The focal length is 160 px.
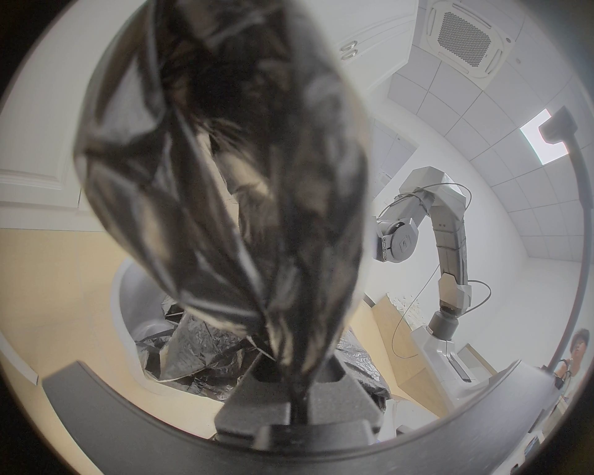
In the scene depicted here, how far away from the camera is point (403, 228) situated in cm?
20.1

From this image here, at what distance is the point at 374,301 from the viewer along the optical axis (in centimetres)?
215.2

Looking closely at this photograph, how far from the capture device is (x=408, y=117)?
1932mm

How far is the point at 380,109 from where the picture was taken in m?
2.082

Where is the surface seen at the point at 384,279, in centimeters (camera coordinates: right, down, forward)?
(128.9, 59.7, 211.8)

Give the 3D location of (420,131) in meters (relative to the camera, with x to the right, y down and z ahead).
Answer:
(2.030, -1.749, 1.897)

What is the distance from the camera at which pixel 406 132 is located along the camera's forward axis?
1.973 m

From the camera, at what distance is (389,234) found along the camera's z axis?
0.206 metres

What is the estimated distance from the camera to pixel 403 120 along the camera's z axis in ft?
6.450

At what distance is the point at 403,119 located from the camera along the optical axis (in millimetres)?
1961

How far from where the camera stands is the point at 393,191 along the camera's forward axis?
78.15 inches

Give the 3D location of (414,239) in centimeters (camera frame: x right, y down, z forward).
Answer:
(17.5, 0.2, 20.6)
